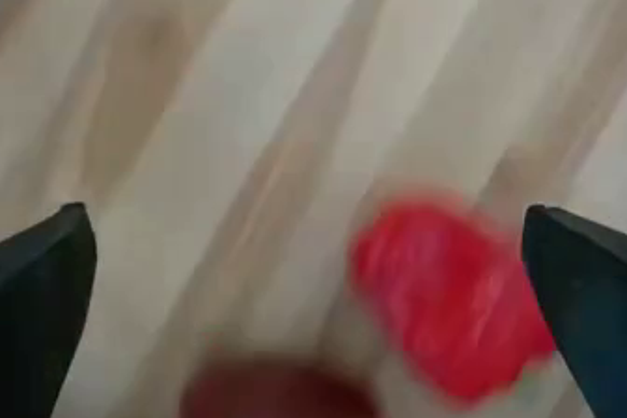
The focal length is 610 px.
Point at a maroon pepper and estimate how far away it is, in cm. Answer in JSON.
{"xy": [282, 415], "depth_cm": 21.9}
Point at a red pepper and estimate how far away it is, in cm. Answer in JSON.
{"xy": [450, 297], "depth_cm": 20.5}
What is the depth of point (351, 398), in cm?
23.9
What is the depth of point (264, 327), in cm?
25.9
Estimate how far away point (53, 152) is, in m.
0.249
